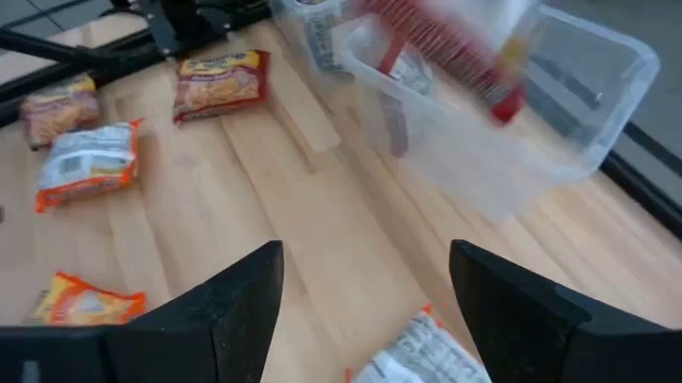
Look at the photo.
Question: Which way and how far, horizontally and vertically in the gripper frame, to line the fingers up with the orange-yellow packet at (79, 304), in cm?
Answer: left 28.2, down 17.8

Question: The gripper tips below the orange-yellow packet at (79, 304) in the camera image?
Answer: no

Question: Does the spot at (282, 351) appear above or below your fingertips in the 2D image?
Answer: below

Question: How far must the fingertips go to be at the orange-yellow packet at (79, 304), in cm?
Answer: 38.8

